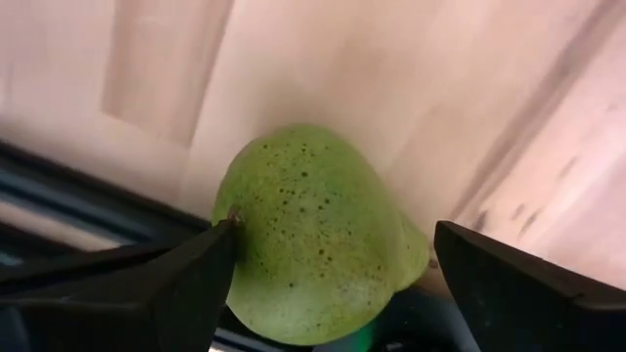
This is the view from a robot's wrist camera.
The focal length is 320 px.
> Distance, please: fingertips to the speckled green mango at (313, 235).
0.6 in
